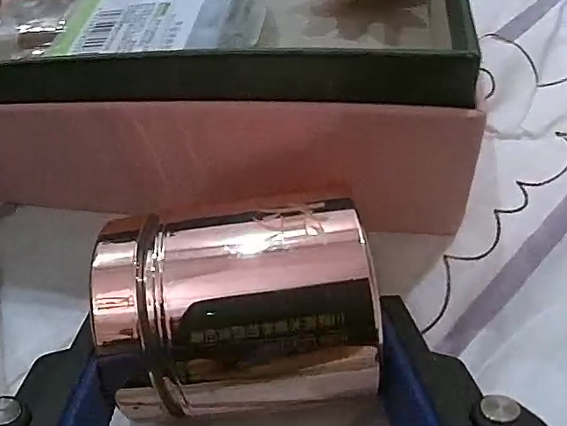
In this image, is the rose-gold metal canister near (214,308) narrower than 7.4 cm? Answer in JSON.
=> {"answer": true}
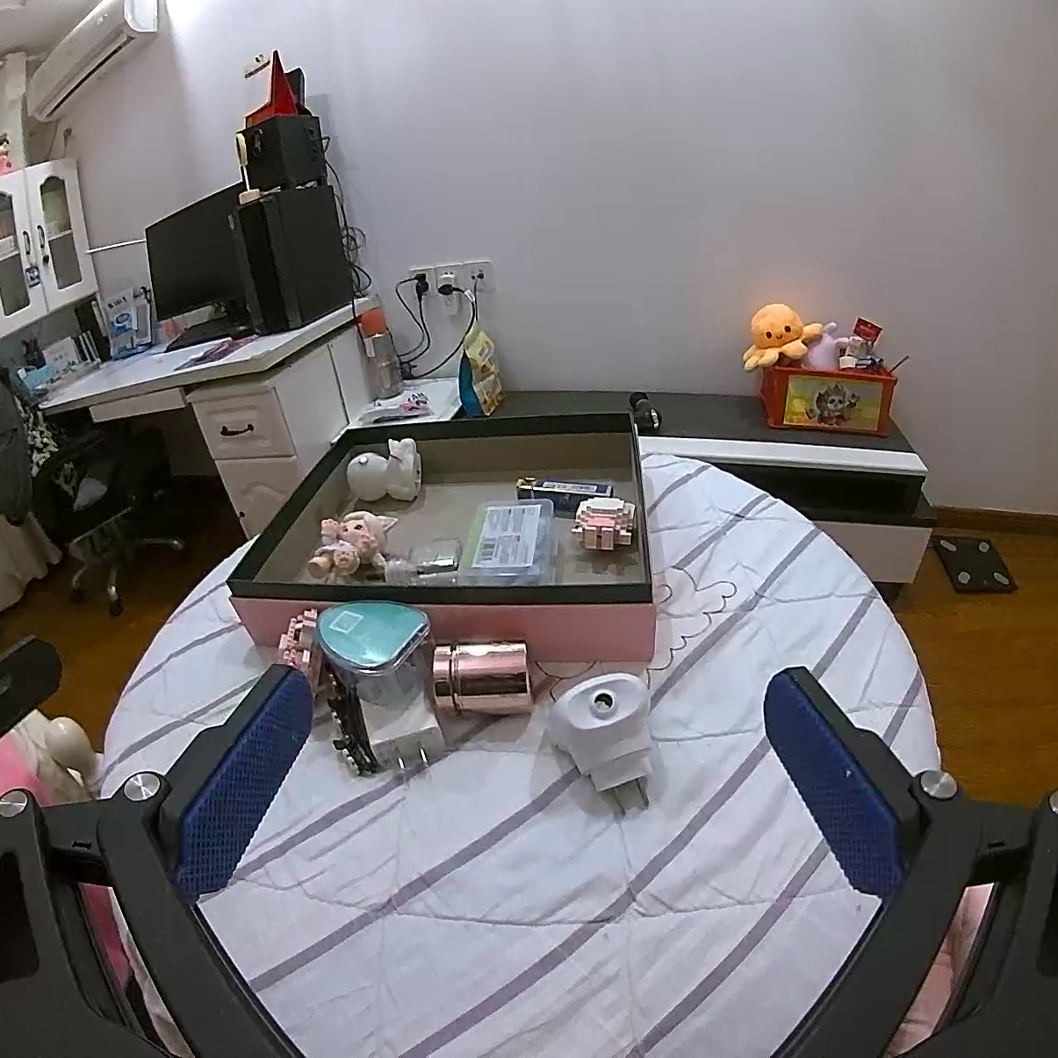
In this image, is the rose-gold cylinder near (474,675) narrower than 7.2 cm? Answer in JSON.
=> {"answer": true}
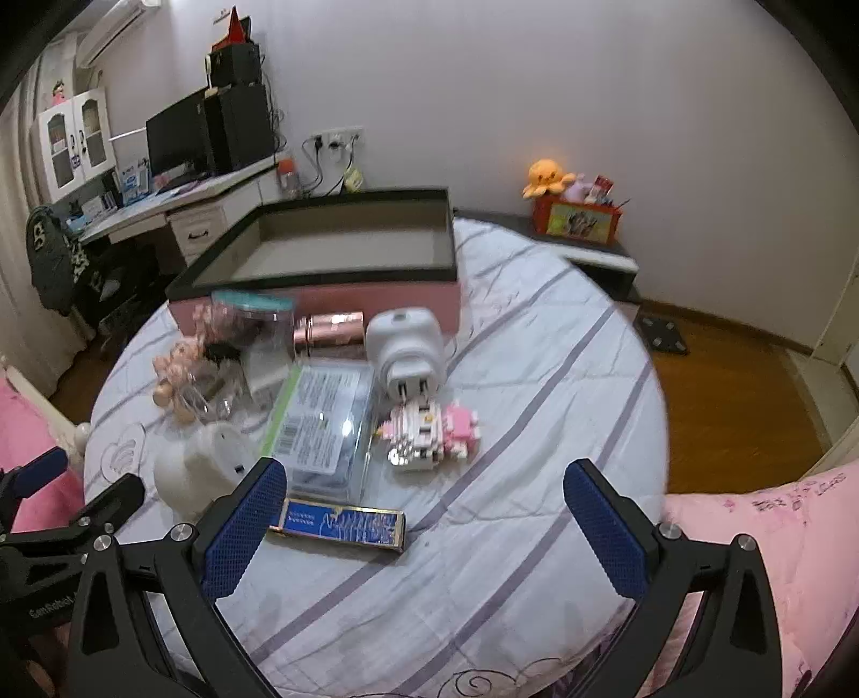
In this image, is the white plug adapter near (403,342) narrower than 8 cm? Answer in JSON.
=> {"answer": true}
